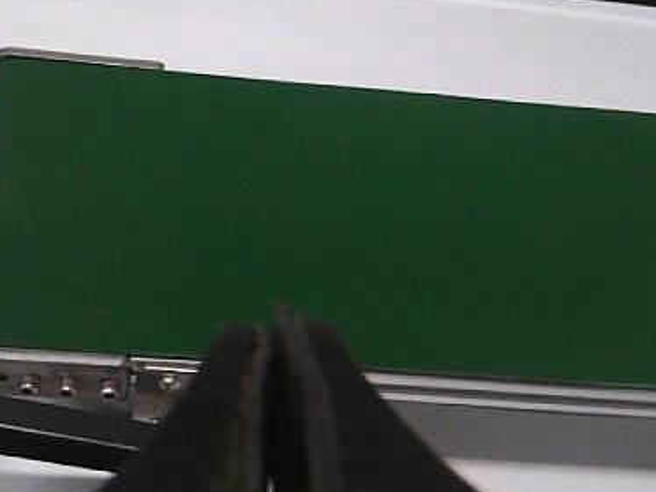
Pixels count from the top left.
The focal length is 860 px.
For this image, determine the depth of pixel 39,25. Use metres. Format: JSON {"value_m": 0.496}
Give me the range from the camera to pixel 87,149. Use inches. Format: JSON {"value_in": 14.3}
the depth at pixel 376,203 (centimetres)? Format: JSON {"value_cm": 37.4}
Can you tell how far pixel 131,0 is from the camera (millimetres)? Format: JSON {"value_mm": 522}
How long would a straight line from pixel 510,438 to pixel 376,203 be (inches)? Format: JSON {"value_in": 4.8}
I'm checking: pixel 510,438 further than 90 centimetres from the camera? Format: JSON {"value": false}
